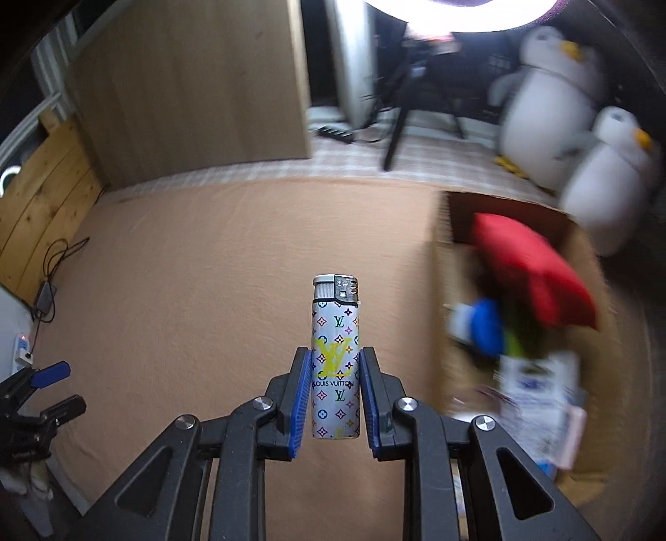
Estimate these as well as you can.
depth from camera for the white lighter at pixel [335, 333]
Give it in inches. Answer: Somewhere near 4.3in.
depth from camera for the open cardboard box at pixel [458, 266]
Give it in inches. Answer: Somewhere near 8.8in.
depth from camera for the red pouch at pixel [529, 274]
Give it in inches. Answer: Somewhere near 5.1in.
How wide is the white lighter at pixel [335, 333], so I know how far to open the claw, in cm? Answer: 2.0cm, roughly.
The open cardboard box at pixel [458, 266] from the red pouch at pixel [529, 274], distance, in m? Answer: It's about 0.095m.
